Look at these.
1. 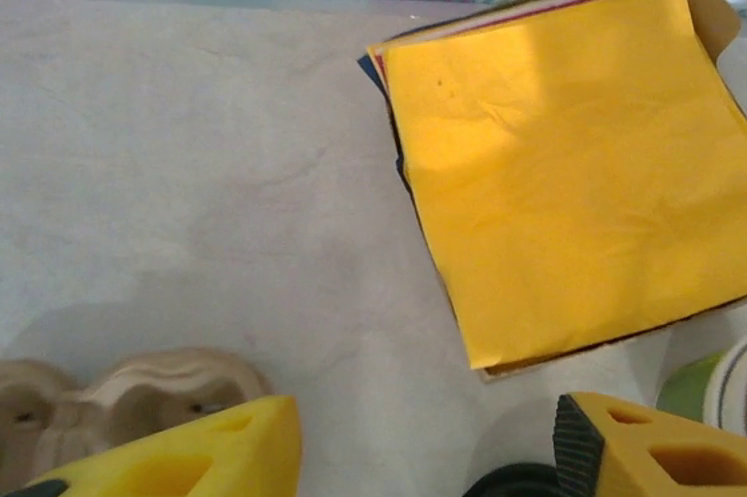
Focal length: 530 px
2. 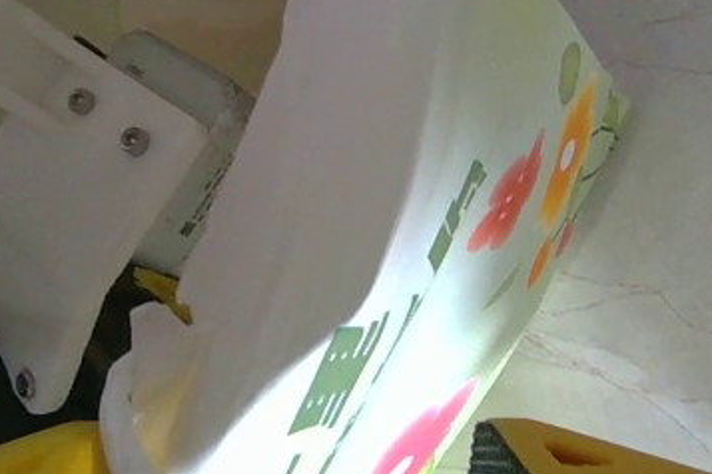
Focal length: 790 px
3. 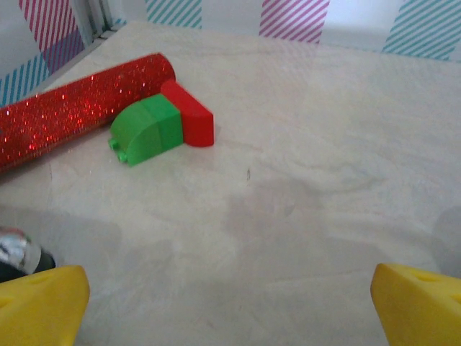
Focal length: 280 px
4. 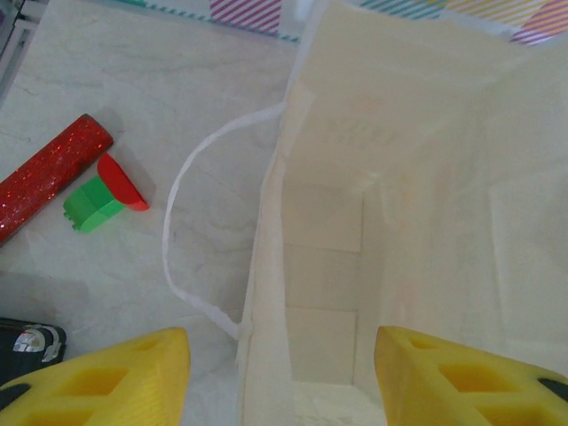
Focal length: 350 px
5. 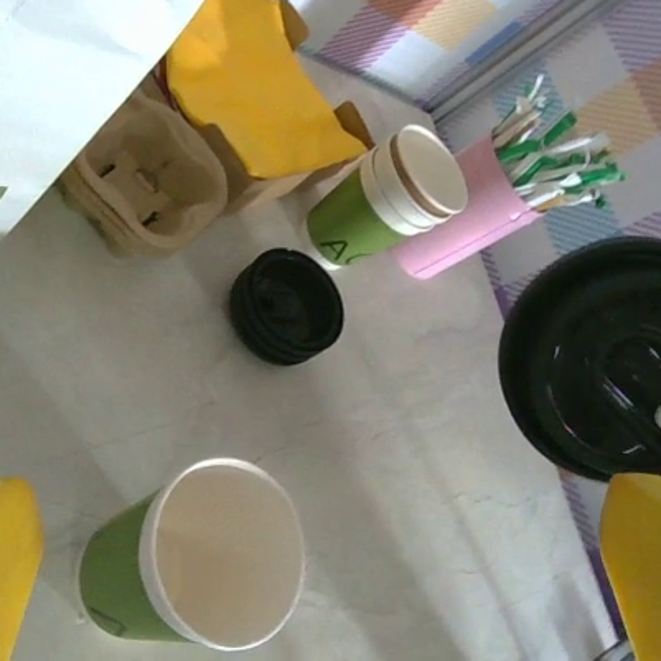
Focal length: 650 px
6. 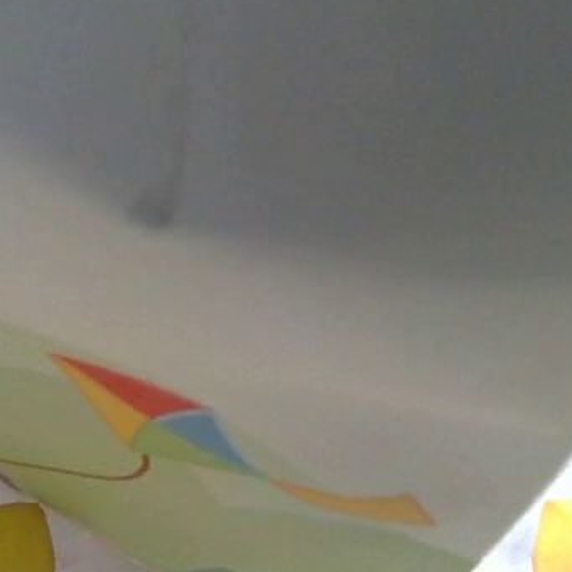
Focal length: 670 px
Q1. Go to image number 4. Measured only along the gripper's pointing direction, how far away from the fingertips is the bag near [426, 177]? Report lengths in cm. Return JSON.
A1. {"value_cm": 18.4}

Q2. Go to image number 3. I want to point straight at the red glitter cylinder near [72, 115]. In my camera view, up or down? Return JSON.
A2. {"value": "up"}

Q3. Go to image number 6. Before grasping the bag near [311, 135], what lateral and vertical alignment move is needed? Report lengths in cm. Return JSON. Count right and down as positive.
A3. {"right_cm": 0.0, "down_cm": -6.5}

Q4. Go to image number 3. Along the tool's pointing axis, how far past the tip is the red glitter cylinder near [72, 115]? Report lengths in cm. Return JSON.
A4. {"value_cm": 14.3}

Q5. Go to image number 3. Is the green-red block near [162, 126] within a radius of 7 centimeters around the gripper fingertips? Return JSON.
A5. {"value": false}

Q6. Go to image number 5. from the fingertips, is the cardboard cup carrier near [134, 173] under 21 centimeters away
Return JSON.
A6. {"value": false}

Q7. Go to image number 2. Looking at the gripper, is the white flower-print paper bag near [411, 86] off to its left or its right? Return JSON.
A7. {"value": "right"}

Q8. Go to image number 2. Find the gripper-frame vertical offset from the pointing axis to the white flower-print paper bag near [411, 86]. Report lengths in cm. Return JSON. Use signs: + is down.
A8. {"down_cm": -4.0}

